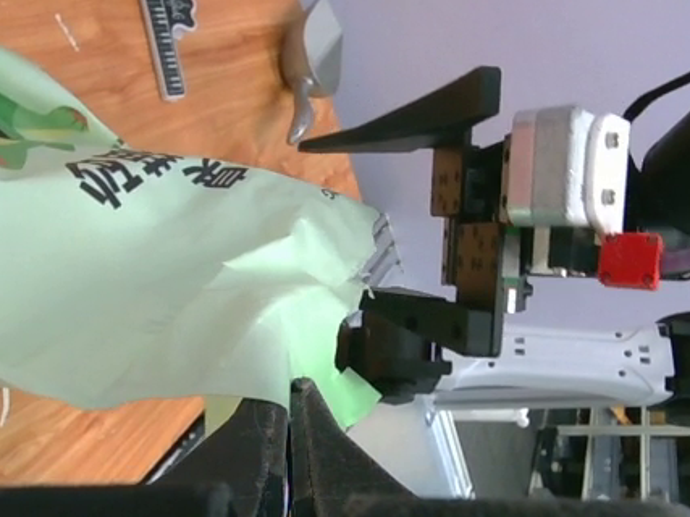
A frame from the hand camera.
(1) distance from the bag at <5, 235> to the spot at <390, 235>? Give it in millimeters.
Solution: The distance is about 755 mm.
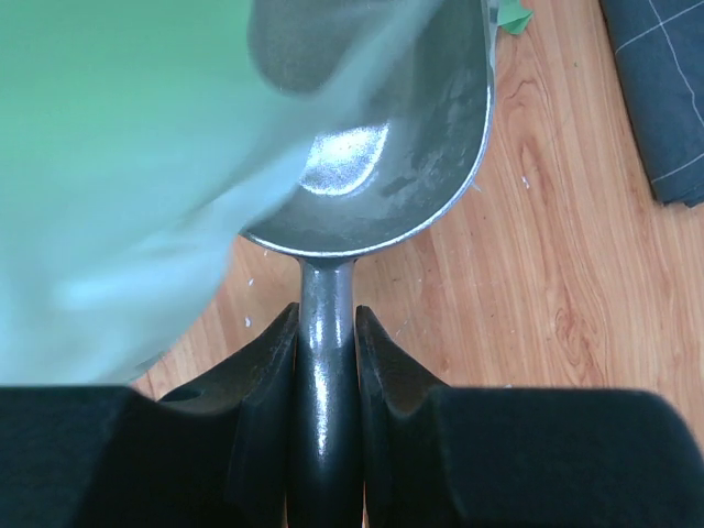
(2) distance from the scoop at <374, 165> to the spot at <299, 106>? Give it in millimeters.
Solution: The distance is about 30 mm.
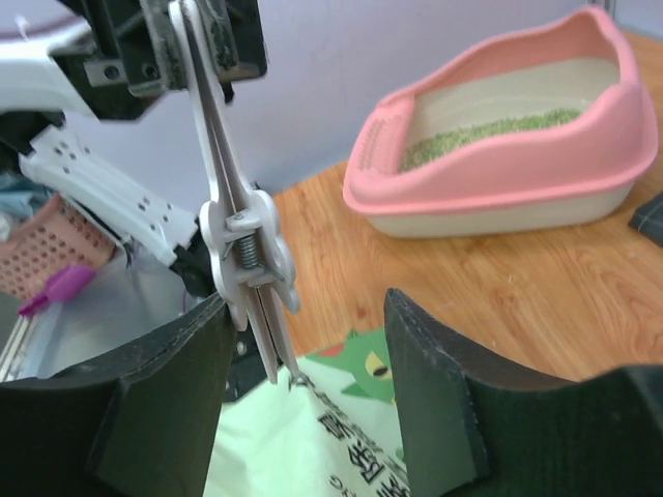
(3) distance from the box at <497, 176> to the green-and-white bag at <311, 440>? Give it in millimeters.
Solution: The distance is about 330 mm.
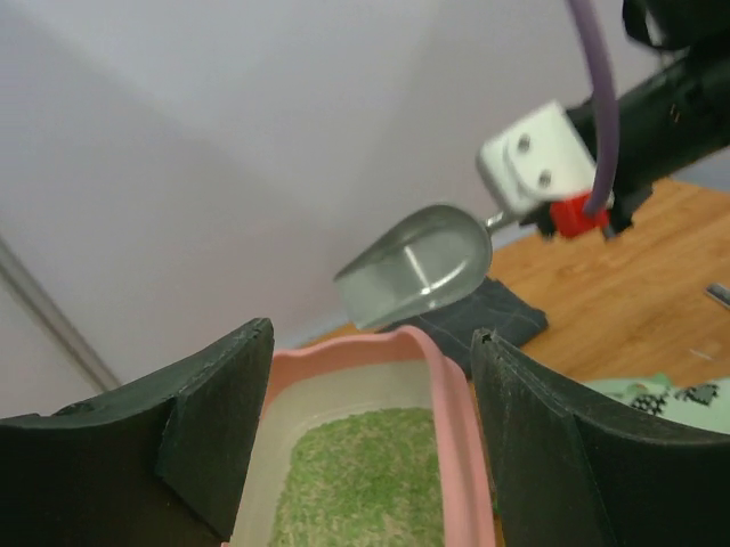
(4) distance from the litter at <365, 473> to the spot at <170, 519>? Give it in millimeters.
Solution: The distance is about 521 mm.
